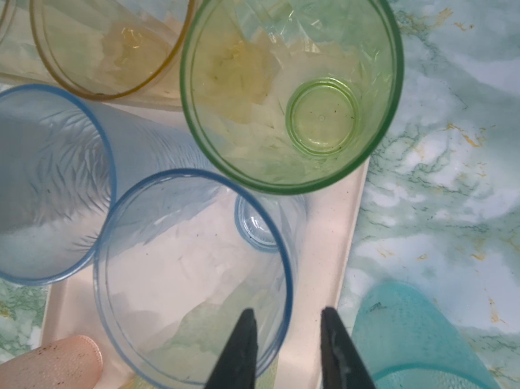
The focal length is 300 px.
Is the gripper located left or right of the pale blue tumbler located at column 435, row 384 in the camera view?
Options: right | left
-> left
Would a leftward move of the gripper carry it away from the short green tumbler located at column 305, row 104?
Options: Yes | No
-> Yes
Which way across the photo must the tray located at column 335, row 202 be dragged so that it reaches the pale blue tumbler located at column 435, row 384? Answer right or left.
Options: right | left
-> right
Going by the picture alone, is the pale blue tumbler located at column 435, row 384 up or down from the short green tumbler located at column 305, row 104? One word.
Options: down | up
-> down
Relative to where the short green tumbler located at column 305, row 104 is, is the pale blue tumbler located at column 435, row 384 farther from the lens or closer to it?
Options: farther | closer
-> closer
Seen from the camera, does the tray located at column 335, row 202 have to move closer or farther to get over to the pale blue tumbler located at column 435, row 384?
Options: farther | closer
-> closer
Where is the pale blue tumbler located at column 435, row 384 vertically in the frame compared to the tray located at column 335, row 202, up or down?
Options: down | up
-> down
